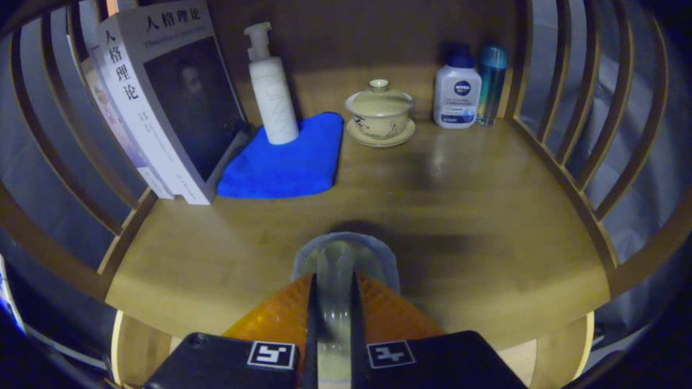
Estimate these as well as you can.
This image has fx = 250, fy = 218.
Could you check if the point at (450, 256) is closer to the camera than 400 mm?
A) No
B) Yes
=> B)
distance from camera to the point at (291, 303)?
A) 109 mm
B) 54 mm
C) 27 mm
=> A)
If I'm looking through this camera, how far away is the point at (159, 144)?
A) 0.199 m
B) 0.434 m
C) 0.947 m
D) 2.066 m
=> A)
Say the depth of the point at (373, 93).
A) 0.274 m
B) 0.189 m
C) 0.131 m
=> A)
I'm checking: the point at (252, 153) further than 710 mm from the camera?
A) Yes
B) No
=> B)
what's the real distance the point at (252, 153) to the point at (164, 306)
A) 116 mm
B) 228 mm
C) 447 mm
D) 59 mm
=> B)
